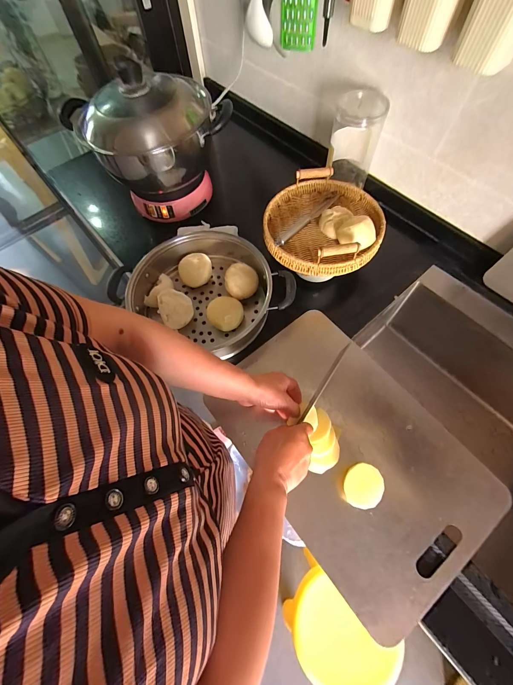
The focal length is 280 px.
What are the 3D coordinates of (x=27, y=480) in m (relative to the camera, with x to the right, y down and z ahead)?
(-0.116, 0.069, 0.140)

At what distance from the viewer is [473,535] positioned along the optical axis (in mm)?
408

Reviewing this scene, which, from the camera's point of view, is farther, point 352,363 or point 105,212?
point 105,212

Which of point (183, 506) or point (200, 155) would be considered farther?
point (200, 155)

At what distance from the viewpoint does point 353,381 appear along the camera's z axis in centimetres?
51.2

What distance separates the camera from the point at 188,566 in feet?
0.656

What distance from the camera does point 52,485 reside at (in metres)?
0.147

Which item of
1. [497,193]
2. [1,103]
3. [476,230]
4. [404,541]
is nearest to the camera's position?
[404,541]

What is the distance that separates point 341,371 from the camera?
1.693ft

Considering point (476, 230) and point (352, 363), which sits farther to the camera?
point (476, 230)

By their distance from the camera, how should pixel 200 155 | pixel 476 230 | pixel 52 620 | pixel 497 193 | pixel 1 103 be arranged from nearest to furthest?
pixel 52 620 < pixel 497 193 < pixel 476 230 < pixel 200 155 < pixel 1 103

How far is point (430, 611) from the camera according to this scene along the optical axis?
1.239 feet

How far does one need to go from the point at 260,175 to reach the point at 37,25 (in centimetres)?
142.7

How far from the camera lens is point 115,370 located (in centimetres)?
23.1

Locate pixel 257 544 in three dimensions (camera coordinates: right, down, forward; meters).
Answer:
(0.001, 0.209, 0.286)

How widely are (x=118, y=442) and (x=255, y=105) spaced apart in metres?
0.983

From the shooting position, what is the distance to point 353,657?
0.693 metres

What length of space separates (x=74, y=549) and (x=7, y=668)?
0.136ft

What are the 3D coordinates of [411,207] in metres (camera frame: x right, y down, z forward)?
(0.361, -0.314, 0.644)

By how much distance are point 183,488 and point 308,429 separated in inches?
9.09

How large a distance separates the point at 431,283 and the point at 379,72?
0.426 metres

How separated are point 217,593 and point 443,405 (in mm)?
636

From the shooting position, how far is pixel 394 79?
53.9 centimetres
